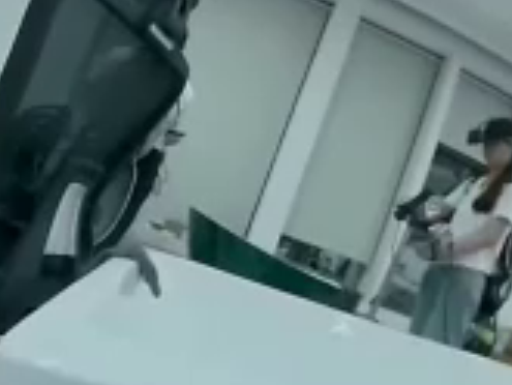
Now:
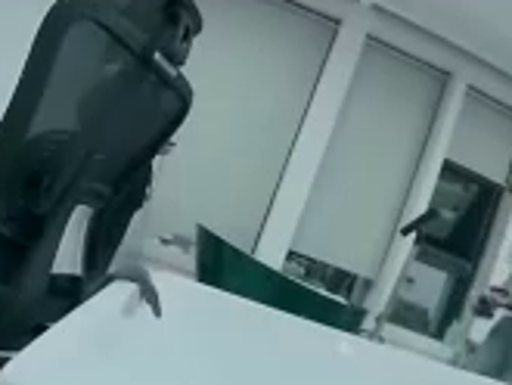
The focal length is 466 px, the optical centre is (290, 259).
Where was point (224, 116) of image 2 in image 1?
[217, 98]
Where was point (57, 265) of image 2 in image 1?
[50, 245]
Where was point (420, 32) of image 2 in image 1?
[414, 15]
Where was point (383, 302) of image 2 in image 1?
[376, 286]
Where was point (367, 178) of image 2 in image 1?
[361, 162]
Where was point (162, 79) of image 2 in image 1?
[158, 53]
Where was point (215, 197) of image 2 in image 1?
[208, 180]
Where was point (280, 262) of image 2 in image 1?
[273, 246]
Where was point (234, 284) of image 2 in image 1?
[230, 264]
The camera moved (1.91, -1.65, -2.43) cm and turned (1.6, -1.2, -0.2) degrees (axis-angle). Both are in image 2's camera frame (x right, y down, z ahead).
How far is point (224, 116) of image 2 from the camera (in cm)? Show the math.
Match in image 1: (217, 98)
Lens distortion: too large to triangulate
Estimated depth ≈ 323.9 cm
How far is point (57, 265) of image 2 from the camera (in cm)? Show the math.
Match in image 1: (50, 245)
Lens distortion: too large to triangulate
Estimated depth ≈ 90.4 cm
